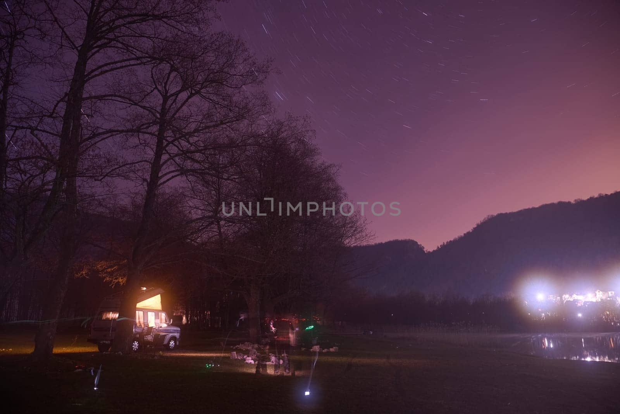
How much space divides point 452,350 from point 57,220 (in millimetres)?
20683

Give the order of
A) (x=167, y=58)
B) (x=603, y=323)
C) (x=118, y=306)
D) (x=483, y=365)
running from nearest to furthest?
(x=167, y=58) < (x=483, y=365) < (x=118, y=306) < (x=603, y=323)

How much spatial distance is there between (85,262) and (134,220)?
3191 millimetres

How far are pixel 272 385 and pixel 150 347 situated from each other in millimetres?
14048

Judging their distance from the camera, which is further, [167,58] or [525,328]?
[525,328]

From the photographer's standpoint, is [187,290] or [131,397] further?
[187,290]

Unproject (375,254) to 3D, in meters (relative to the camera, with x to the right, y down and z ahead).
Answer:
(5.29, 3.83, 37.50)

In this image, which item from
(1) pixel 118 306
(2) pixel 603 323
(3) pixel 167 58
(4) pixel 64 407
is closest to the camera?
(4) pixel 64 407

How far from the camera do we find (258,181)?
1477cm

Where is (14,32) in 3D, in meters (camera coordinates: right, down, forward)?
(-5.58, -3.29, 8.73)

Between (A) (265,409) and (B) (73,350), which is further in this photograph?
(B) (73,350)

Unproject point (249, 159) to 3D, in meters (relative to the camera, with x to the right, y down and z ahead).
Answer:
(-2.05, -1.61, 15.69)

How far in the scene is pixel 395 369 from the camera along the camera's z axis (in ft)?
50.4

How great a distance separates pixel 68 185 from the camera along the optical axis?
1037 centimetres

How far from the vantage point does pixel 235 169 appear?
45.2ft

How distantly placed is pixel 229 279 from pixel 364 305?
41859 mm

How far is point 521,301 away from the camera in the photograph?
59.9m

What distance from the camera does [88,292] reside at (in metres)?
42.6

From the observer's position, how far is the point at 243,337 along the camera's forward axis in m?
29.8

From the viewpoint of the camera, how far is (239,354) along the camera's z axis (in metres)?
17.3

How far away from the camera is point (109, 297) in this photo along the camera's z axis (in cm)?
2378

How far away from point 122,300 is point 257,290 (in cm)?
1038

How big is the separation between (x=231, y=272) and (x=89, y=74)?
1113 cm
